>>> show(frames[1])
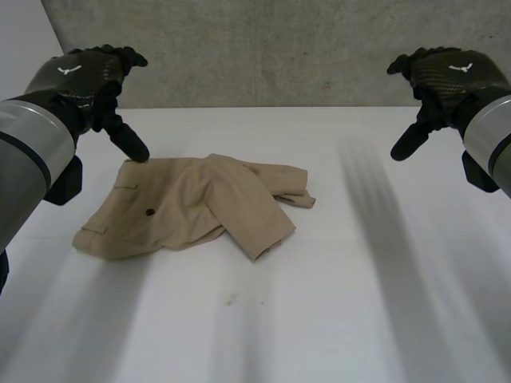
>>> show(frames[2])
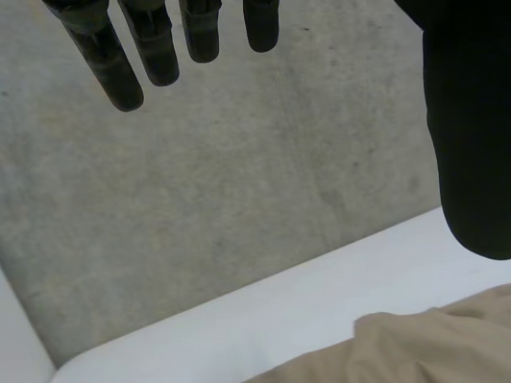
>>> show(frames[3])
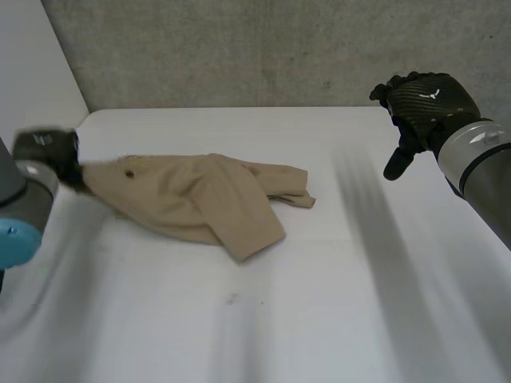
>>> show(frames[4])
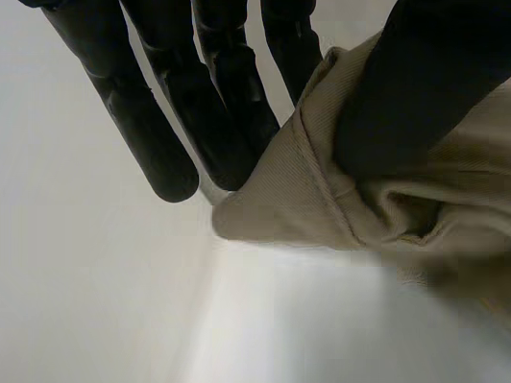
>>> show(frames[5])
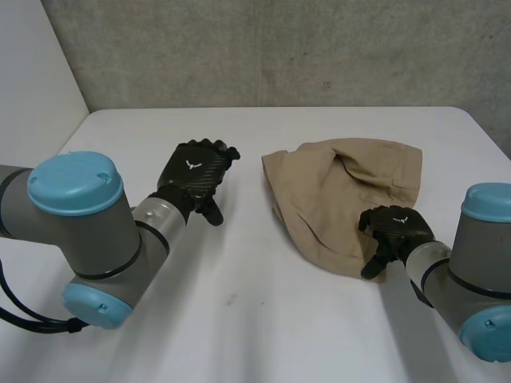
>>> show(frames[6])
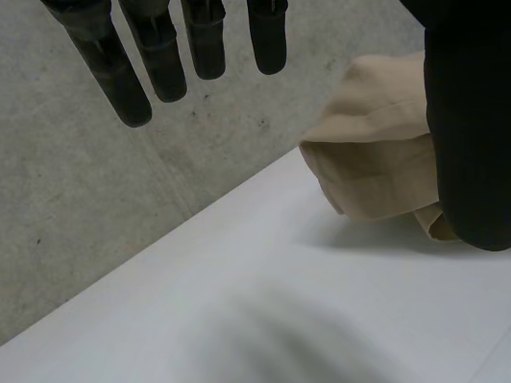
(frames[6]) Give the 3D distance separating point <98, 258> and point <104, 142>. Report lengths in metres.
Approximately 0.185 meters.
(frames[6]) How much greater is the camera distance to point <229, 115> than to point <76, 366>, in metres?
About 0.310 meters further away.
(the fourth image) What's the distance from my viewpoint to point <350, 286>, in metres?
I'd say 0.296 meters.
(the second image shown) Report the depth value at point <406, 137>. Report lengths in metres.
Approximately 0.758 meters.
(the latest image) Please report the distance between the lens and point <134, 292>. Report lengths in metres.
Roughly 0.492 meters.
